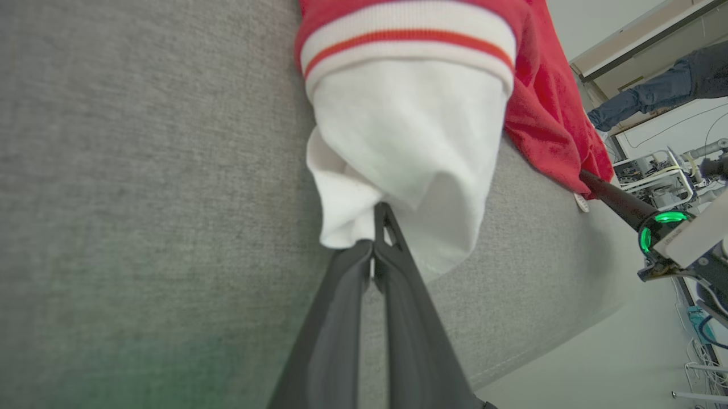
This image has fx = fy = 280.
The estimated depth of the surface at (455, 321) from the camera is 0.13 metres.
The surface at (223, 62) is at a depth of 0.09 metres.
The 3D distance between the surface at (455, 321) and the surface at (248, 218) comes to 0.10 metres.
Out of the surface at (248, 218) and the surface at (542, 225), closest to the camera is the surface at (248, 218).
The surface at (161, 273) is at a depth of 0.07 metres.
Looking through the camera, the surface at (222, 206) is about 0.08 metres away.
The photo places the surface at (249, 273) at a depth of 0.08 metres.
